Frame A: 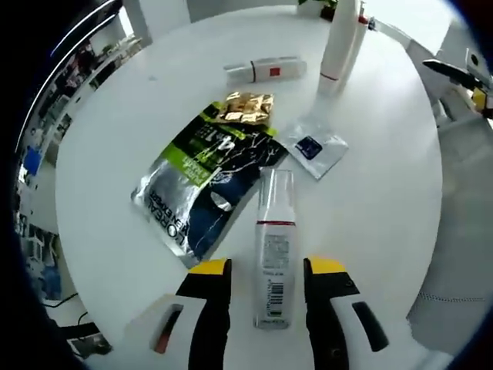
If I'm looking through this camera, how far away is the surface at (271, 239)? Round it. Approx. 11 centimetres.
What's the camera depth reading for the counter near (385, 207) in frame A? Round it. Approx. 14 centimetres.
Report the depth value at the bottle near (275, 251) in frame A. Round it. Approx. 10 centimetres.
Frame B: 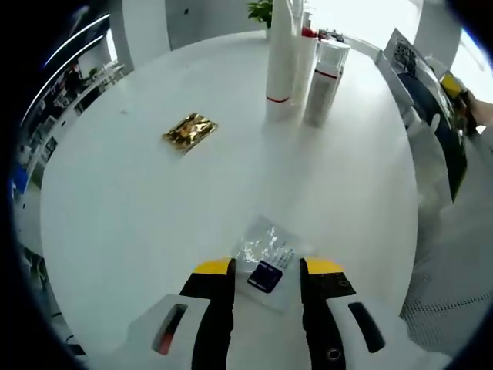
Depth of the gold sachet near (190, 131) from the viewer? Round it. Approx. 20 centimetres.
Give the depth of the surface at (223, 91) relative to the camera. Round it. Approx. 26 centimetres.
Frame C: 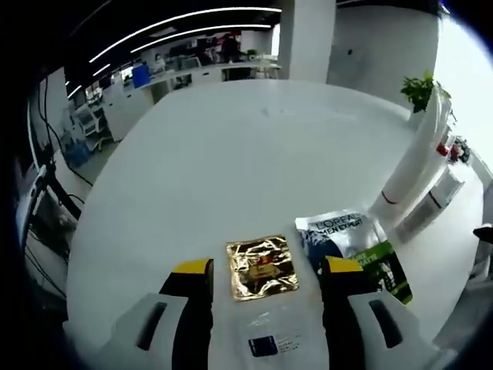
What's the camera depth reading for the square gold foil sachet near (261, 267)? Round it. Approx. 15 centimetres.
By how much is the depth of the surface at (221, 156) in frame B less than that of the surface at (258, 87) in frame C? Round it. 46 centimetres.
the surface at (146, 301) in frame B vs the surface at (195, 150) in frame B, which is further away The surface at (195, 150) in frame B.
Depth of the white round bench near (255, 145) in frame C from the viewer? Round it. Approx. 29 centimetres.
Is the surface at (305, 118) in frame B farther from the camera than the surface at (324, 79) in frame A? Yes.
